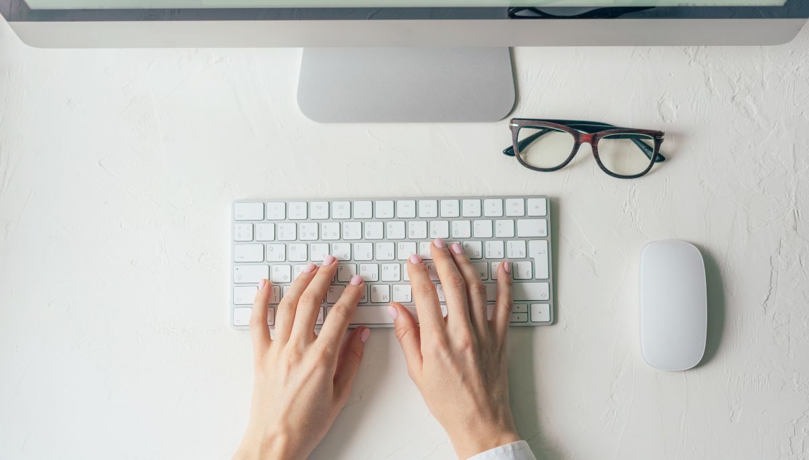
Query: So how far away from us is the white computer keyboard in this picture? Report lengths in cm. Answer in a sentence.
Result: Looking through the camera, the white computer keyboard is about 60.8 centimetres away.
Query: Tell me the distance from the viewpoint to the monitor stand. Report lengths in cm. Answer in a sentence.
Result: The range from the camera to the monitor stand is 61.1 centimetres.
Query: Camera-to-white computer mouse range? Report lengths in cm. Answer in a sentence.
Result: In camera coordinates, the white computer mouse has a depth of 59.3 centimetres.
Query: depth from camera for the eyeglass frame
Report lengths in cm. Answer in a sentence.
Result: From the viewpoint of this photo, the eyeglass frame is 60.8 centimetres away.
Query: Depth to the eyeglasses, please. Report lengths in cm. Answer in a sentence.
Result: The eyeglasses have a depth from the camera of 60.8 centimetres.
